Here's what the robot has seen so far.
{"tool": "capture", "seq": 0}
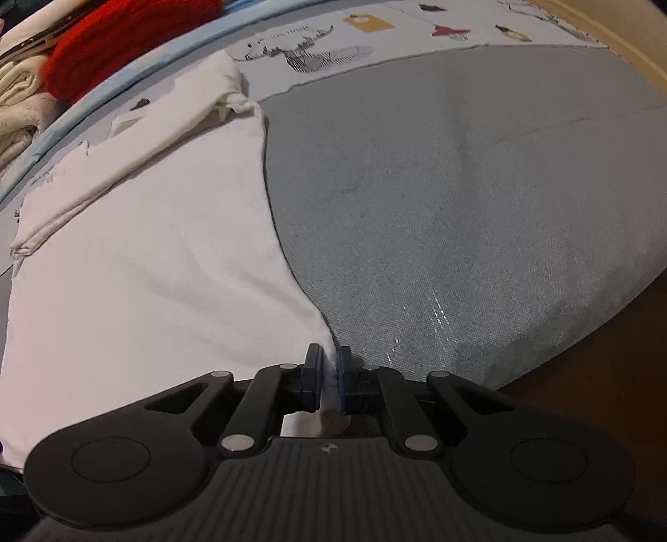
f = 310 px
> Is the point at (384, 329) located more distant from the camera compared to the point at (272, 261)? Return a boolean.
false
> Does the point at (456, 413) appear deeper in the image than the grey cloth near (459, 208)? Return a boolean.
false
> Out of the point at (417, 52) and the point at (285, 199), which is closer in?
the point at (285, 199)
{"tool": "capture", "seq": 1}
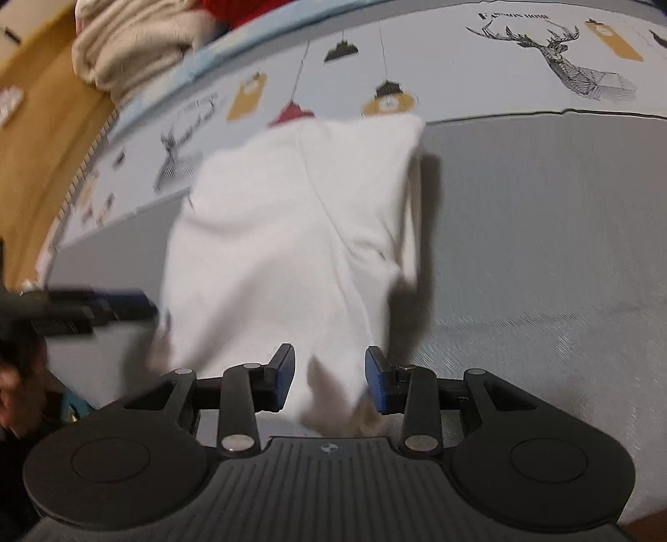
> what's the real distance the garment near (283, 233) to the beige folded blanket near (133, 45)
about 0.985 metres
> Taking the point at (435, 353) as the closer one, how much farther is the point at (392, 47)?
about 0.146 metres
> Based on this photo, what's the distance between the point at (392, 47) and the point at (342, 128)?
about 0.263 metres
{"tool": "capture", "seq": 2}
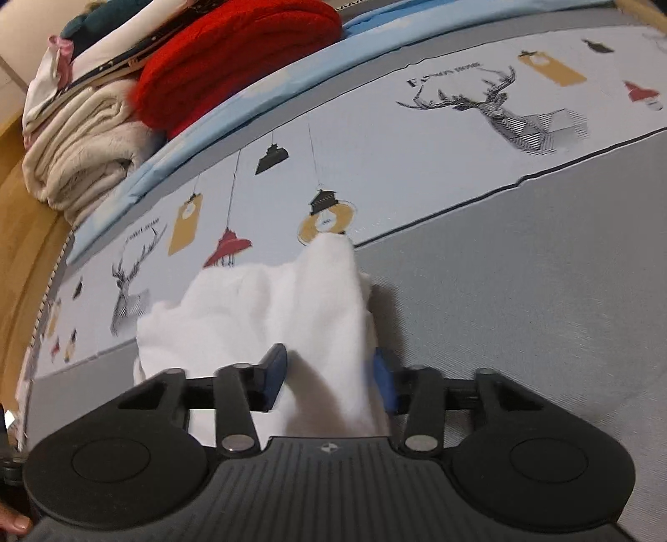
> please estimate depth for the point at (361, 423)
about 0.139 metres
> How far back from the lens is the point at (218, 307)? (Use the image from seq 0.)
about 0.209 metres
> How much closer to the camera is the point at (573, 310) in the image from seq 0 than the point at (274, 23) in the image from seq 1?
0.364 metres
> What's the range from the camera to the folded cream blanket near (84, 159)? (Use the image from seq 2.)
about 0.666 metres
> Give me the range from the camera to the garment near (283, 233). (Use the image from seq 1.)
about 0.192 metres
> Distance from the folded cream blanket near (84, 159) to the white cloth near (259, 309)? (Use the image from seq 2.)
about 0.933 metres
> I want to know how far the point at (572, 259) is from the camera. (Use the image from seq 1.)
about 0.174 metres
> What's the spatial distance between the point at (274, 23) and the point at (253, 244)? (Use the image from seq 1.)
about 0.651 metres
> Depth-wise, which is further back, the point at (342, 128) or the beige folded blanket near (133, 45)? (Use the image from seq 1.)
the beige folded blanket near (133, 45)
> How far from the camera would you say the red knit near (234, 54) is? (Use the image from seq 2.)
about 0.577 metres
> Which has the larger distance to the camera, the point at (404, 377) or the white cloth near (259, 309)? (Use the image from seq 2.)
the white cloth near (259, 309)
